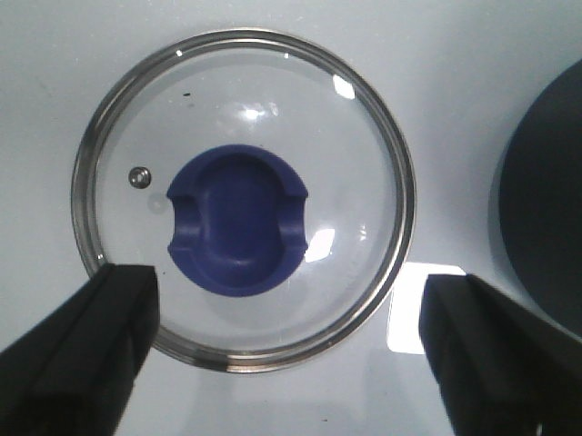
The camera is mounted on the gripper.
the spot at x=536, y=74 distance from viewpoint - 9 in
the spot at x=161, y=106 range from camera - 9 in
line length the spot at x=285, y=256 to the spot at x=125, y=150 - 4 in
